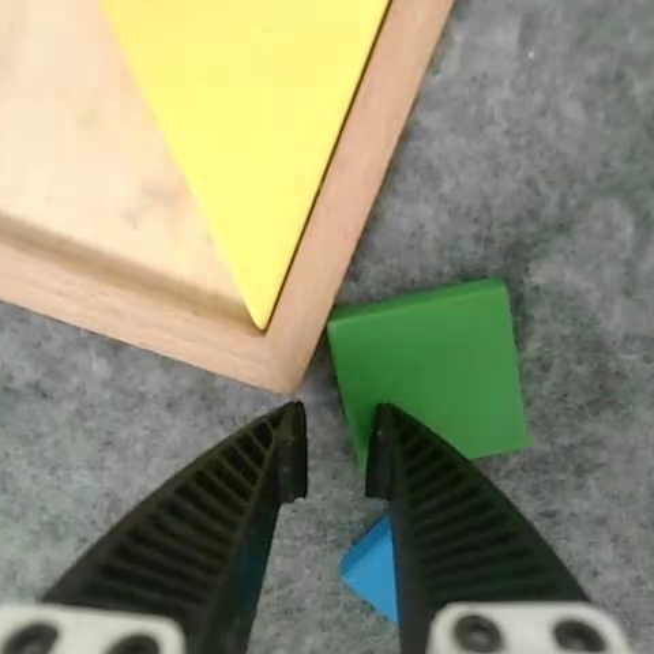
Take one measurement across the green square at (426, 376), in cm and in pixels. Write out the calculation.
Actual size: about 3.6 cm
Edges: (339, 390), (518, 362)
Size in the image = sqrt((518 - 339)^2 + (390 - 362)^2) = 181 px
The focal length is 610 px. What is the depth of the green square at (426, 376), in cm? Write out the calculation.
Depth = focal length * actual size / size in the image = 610 * 3.6 / 181 = 12.1 cm
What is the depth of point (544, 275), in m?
0.13
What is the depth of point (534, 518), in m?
0.14
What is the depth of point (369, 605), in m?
0.14
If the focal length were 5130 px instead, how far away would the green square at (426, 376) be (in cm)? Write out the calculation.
Depth = focal length * actual size / size in the image = 5130 * 3.6 / 181 = 102.0 cm
